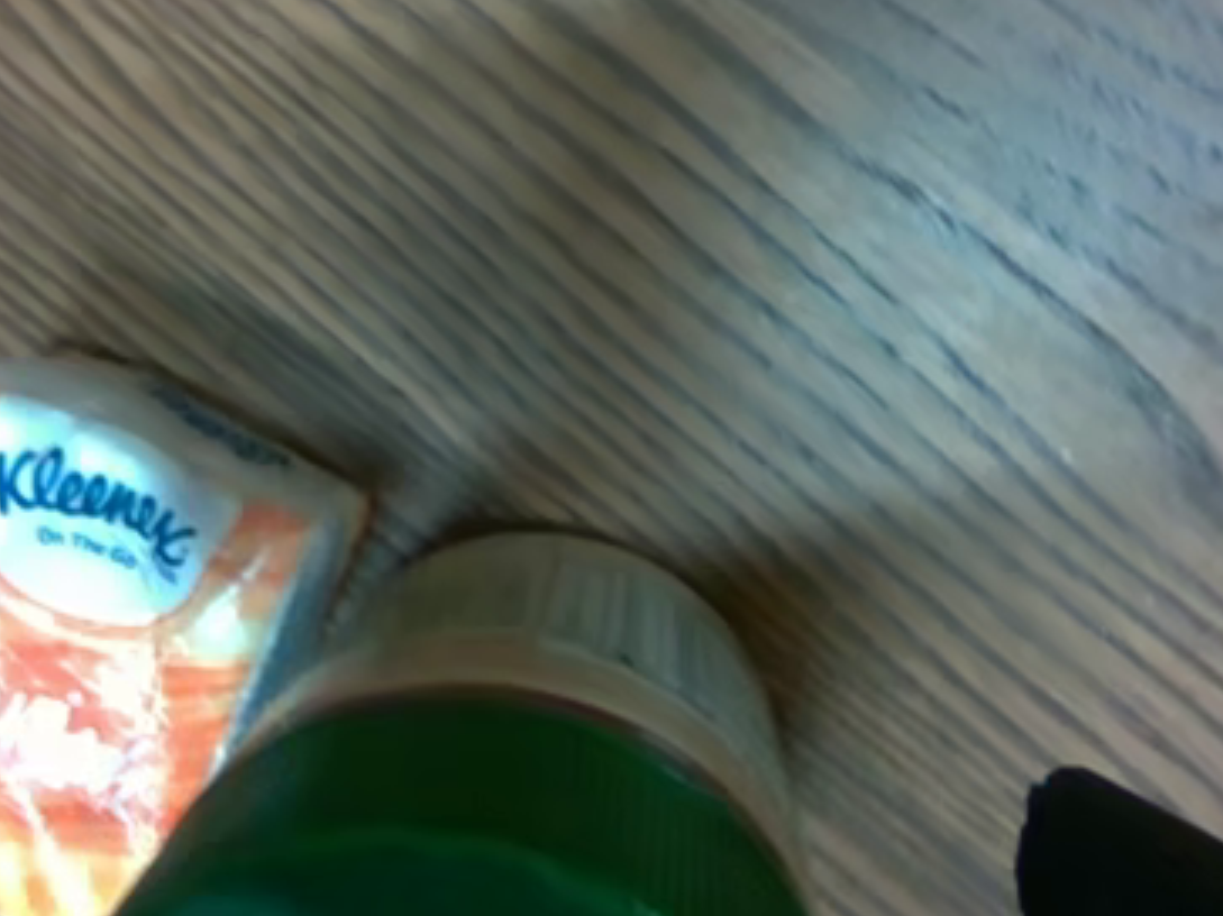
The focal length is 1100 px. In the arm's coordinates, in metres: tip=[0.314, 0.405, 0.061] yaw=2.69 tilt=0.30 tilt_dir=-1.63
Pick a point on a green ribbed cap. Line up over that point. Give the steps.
Green ribbed cap: pixel (456, 867)
Where the gripper would land: (500, 820)
Error right in the picture ≈ -0.001 m
Error up in the picture ≈ 0.006 m (measured parallel to the ground, though from here the point appears below the landing spot)
Picture right, in the arm's axes = (cos(yaw), sin(yaw)) = (cos(2.69), sin(2.69)) = (-0.900, 0.436)
Picture up, in the arm's axes = (-sin(yaw), cos(yaw)) = (-0.436, -0.900)
Move = error right * picture right + error up * picture up = -0.001 * (-0.900, 0.436) + 0.006 * (-0.436, -0.900) = (-0.002, -0.006) m
Target = tip + move = (0.314, 0.405) + (-0.002, -0.006) = (0.312, 0.399) m
Length of the move = sqrt((-0.002)^2 + (-0.006)^2) = 0.006 m
Lined up before the move (within 0.02 m)? 0.006 < 0.02, so yes
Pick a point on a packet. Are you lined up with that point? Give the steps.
Packet: pixel (143, 540)
Where the gripper would land: (500, 820)
Error right in the picture ≈ -0.049 m
Error up in the picture ≈ 0.013 m
Picture right, in the arm's axes = (cos(yaw), sin(yaw)) = (cos(2.69), sin(2.69)) = (-0.900, 0.436)
Picture up, in the arm's axes = (-sin(yaw), cos(yaw)) = (-0.436, -0.900)
Move = error right * picture right + error up * picture up = -0.049 * (-0.900, 0.436) + 0.013 * (-0.436, -0.900) = (0.038, -0.033) m
Target = tip + move = (0.314, 0.405) + (0.038, -0.033) = (0.352, 0.372) m
Length of the move = sqrt(0.038^2 + (-0.033)^2) = 0.050 m
Lined up (within 0.02 m)? 0.050 >= 0.02, so no
